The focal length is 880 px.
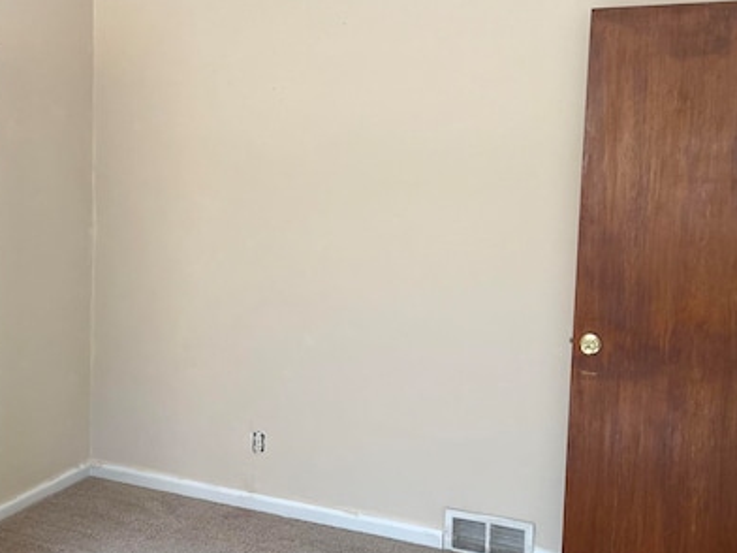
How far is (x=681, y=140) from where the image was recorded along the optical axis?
9.77ft

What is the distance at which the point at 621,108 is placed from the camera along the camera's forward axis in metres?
3.02

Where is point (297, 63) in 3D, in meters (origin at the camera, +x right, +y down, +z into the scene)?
(-0.29, -0.86, 3.54)

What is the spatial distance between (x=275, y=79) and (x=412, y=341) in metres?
1.20

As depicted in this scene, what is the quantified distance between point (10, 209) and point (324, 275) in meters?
1.29

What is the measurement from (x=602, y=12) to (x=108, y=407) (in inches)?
106

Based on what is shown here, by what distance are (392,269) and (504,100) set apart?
0.77 meters

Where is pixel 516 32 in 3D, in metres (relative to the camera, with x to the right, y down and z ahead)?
(0.53, -0.89, 3.26)

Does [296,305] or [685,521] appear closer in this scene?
[685,521]

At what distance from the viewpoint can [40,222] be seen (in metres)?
3.59

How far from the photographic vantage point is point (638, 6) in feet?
9.98

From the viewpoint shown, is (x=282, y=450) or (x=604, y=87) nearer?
(x=604, y=87)

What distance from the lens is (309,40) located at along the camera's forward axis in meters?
3.52

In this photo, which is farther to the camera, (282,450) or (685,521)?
(282,450)

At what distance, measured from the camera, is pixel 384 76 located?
11.2 ft

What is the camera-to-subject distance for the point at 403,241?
137 inches

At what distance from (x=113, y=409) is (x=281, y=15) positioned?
1.92 meters

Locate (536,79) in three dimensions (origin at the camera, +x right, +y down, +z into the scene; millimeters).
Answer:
(605, -713, 3251)

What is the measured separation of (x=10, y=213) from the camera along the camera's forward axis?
3418 millimetres

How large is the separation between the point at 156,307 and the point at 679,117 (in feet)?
7.41

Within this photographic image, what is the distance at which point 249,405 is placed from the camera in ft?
12.5
